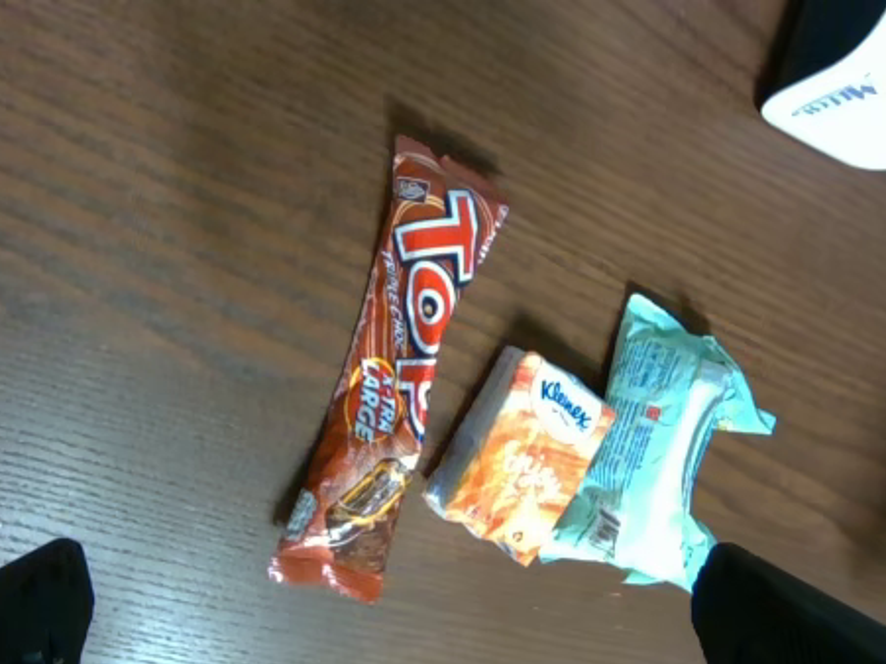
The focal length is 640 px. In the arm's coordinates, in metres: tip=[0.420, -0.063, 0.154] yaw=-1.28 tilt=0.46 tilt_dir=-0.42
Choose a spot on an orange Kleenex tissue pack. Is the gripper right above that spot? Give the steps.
Orange Kleenex tissue pack: at (529, 435)
Spot straight below the gripper: (256, 397)
Offset right in the image ≈ 0.099 m
Offset up in the image ≈ -0.013 m
Image right, in the arm's axes = (cos(yaw), sin(yaw)) = (cos(-1.28), sin(-1.28)) = (0.287, -0.958)
Image up, in the arm's axes = (-sin(yaw), cos(yaw)) = (0.958, 0.287)
Move = offset right · image right + offset up · image up = 0.099 · (0.287, -0.958) + (-0.013) · (0.958, 0.287) = (0.016, -0.099) m
Goal = tip + move = (0.420, -0.063) + (0.016, -0.099) = (0.436, -0.162) m
Distance to move = √(0.016² + (-0.099)²) = 0.100 m
Lined up (within 0.02 m)? 0.100 ≥ 0.02, so no
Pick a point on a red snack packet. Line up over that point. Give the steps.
Red snack packet: at (446, 217)
Spot straight below the gripper: (256, 397)
Offset right in the image ≈ 0.063 m
Offset up in the image ≈ 0.068 m
Image right, in the arm's axes = (cos(yaw), sin(yaw)) = (cos(-1.28), sin(-1.28)) = (0.287, -0.958)
Image up, in the arm's axes = (-sin(yaw), cos(yaw)) = (0.958, 0.287)
Move = offset right · image right + offset up · image up = 0.063 · (0.287, -0.958) + 0.068 · (0.958, 0.287) = (0.083, -0.041) m
Goal = tip + move = (0.420, -0.063) + (0.083, -0.041) = (0.503, -0.104) m
Distance to move = √(0.083² + (-0.041)²) = 0.093 m
Lined up before moving (within 0.02 m)? 0.093 ≥ 0.02, so no
